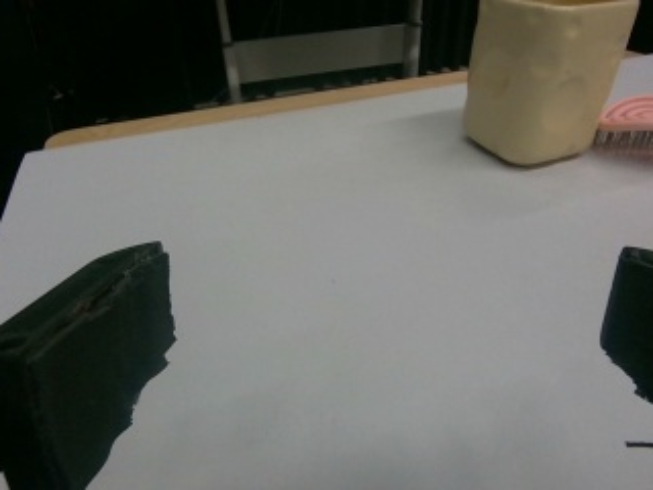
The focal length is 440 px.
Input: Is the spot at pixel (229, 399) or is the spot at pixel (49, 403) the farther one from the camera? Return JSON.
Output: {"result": "spot at pixel (229, 399)"}
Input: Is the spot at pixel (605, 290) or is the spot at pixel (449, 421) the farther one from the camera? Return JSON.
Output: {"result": "spot at pixel (605, 290)"}
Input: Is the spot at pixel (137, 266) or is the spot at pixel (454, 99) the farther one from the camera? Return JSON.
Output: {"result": "spot at pixel (454, 99)"}
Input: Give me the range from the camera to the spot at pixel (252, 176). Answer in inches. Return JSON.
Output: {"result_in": 13.2}
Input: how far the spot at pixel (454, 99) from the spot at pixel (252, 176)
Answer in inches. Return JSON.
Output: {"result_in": 9.6}
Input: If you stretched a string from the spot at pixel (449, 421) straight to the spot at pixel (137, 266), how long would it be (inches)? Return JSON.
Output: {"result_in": 5.5}
